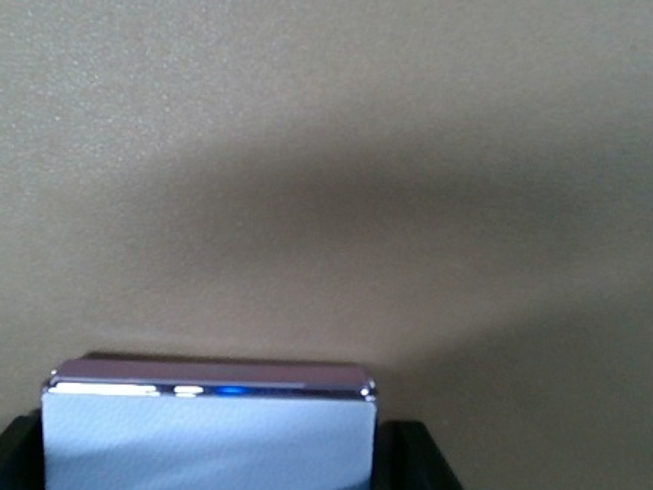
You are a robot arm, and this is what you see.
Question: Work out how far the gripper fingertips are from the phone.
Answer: ~3.6 centimetres.

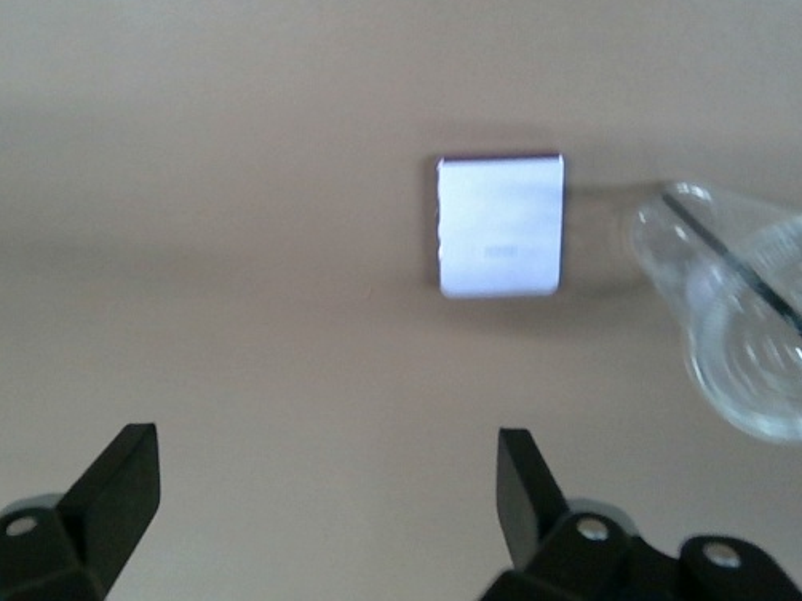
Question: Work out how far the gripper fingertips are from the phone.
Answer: ~23.8 centimetres.

